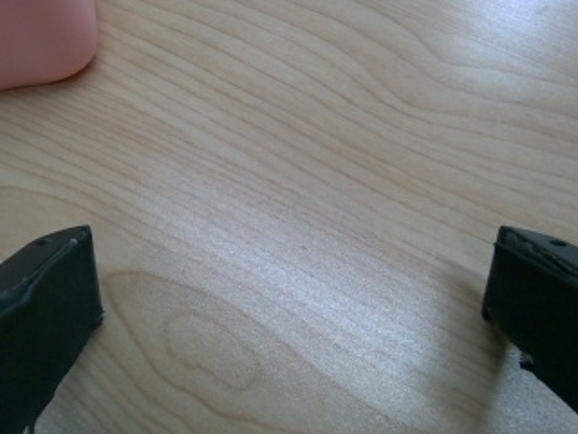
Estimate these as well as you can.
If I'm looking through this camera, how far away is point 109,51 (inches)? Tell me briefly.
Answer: About 5 in.
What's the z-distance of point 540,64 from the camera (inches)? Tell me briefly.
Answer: It's 6 in away.
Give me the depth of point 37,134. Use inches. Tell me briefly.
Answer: Somewhere near 4 in.
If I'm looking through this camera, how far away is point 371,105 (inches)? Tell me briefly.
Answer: The camera is 5 in from point 371,105.
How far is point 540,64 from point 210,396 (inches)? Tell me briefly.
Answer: It's about 6 in.
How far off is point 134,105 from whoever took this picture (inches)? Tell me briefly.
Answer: About 5 in.
